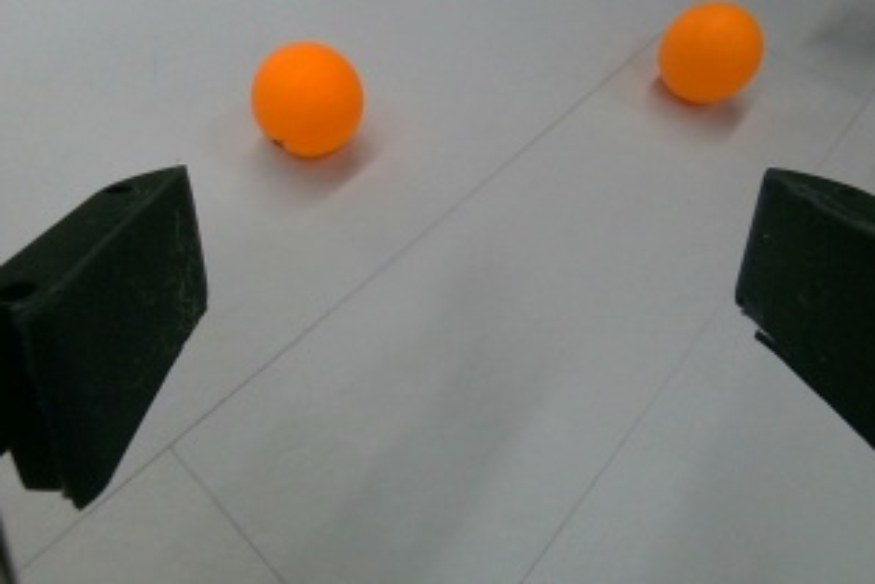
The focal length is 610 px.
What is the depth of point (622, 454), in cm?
17.4
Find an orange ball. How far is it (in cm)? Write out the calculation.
Pixel: (308, 88)
Edge pixels: (307, 43), (307, 155)
Span in pixels = 155 − 43 = 112 px
Actual span ≈ 3.9 cm
Depth = focal length × actual span ÷ span in pixels = 610 × 3.9 ÷ 112 = 21.2 cm
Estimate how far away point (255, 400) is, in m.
0.175
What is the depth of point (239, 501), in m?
0.159
